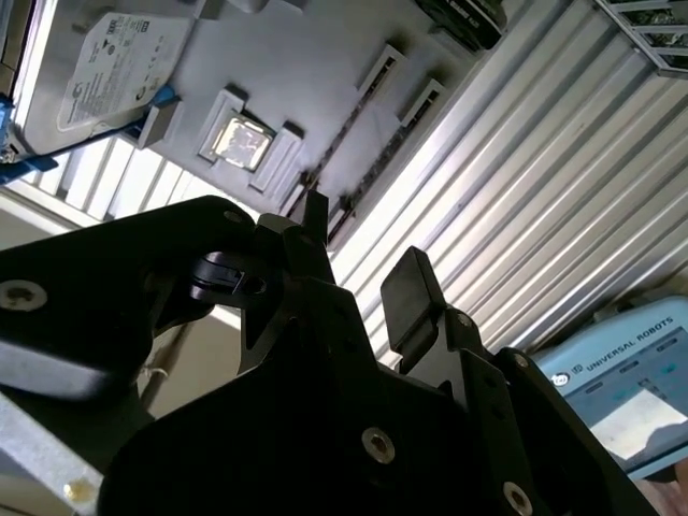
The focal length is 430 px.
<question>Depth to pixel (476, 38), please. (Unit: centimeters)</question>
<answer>about 22.8 cm</answer>
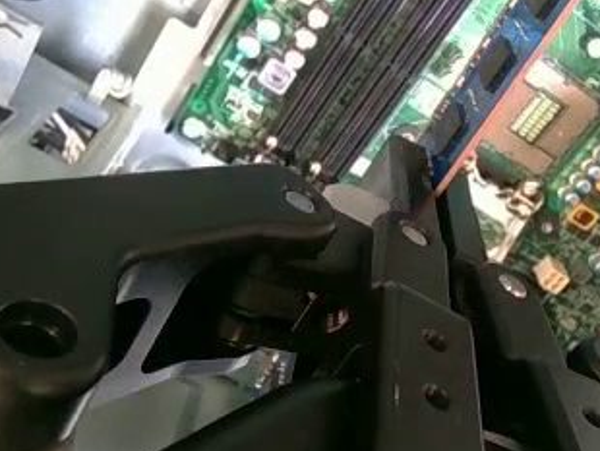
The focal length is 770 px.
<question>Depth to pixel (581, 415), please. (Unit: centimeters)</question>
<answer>about 8.9 cm</answer>
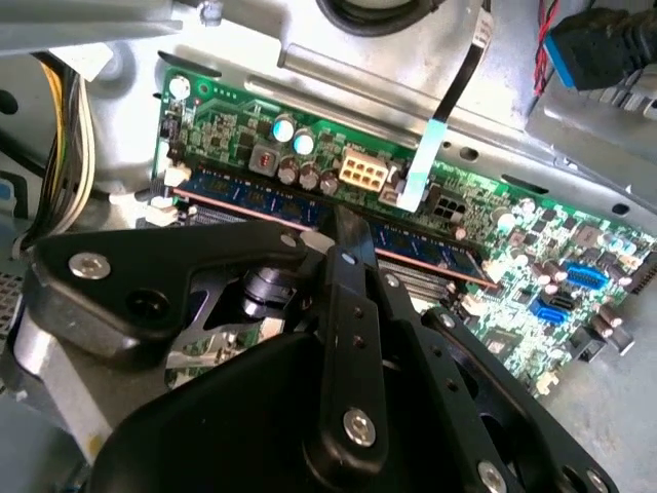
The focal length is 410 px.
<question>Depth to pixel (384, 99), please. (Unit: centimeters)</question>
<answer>about 17.6 cm</answer>
